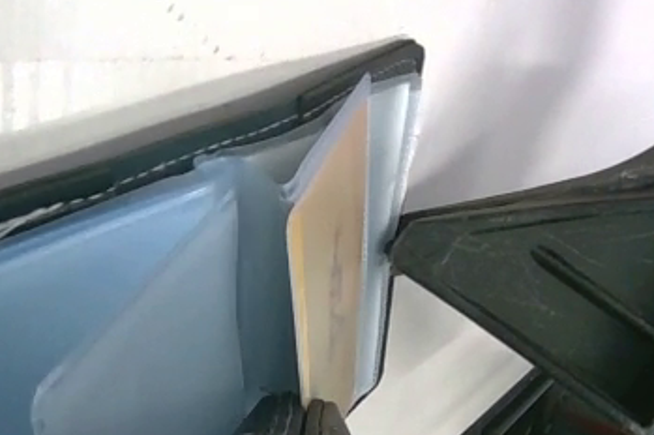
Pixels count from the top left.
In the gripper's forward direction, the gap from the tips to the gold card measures three centimetres.
